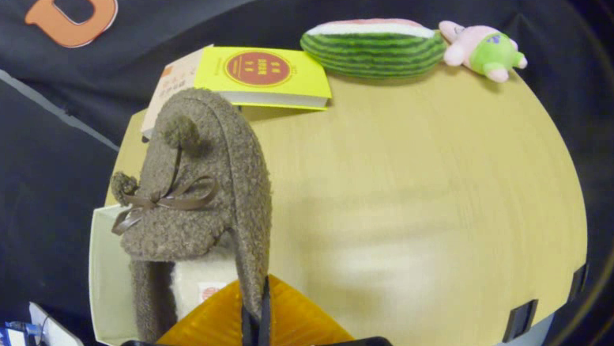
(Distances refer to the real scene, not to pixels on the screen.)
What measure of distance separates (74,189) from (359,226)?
3.417ft

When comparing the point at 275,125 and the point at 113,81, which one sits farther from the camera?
the point at 113,81

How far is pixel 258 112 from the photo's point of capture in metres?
0.570

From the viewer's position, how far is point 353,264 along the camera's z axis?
34.9cm

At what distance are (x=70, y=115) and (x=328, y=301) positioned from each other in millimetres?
1121

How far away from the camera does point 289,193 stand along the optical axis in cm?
44.0

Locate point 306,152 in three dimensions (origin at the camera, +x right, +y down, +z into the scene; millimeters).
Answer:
(-1, -44, 476)

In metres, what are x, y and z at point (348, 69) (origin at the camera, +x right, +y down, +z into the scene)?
(0.095, -0.239, 0.478)

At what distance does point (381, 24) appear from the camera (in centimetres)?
38.4

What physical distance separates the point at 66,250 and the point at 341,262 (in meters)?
1.072

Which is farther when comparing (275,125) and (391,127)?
(275,125)

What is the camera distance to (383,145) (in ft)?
1.443

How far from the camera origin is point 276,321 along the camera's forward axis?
3.56 inches

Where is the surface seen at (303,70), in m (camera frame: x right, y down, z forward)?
(0.001, -0.245, 0.498)

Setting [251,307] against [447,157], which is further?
[447,157]

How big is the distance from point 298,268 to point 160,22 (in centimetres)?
74.2

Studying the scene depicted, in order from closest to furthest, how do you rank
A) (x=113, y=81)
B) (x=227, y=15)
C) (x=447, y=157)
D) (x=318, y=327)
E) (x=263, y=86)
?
(x=318, y=327), (x=447, y=157), (x=263, y=86), (x=227, y=15), (x=113, y=81)

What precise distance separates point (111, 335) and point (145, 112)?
31.66 inches

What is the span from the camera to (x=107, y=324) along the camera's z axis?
0.233m

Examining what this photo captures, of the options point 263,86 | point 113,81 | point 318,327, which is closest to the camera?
point 318,327

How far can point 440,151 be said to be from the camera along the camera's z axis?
1.321ft

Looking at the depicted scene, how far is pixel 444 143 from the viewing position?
408 mm

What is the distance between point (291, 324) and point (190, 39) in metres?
0.753
